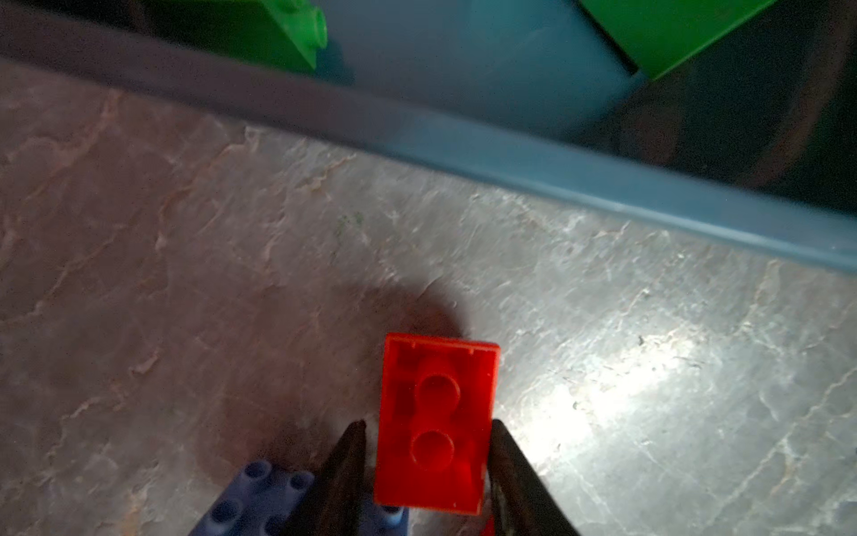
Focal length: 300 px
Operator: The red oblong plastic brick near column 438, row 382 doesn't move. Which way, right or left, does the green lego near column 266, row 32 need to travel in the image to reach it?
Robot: right
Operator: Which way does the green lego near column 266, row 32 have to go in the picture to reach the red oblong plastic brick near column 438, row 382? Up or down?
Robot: down
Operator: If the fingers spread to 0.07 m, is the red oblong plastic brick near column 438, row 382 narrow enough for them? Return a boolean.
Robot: true
